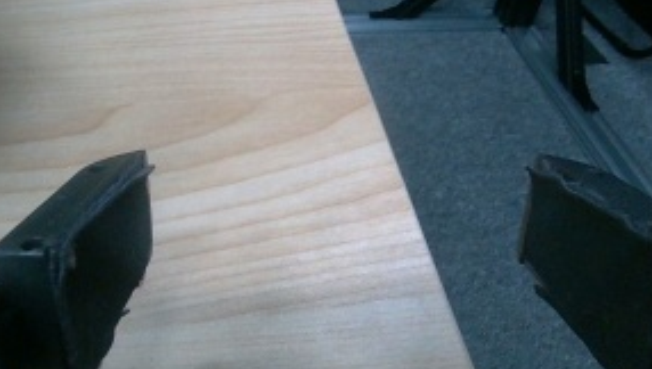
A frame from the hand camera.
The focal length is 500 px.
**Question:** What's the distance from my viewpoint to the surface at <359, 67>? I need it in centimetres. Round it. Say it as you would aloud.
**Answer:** Twenty centimetres

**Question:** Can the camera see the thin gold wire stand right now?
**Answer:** No

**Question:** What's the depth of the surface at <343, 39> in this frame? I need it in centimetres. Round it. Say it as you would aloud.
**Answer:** Twenty-one centimetres

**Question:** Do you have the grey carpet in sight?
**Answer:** Yes

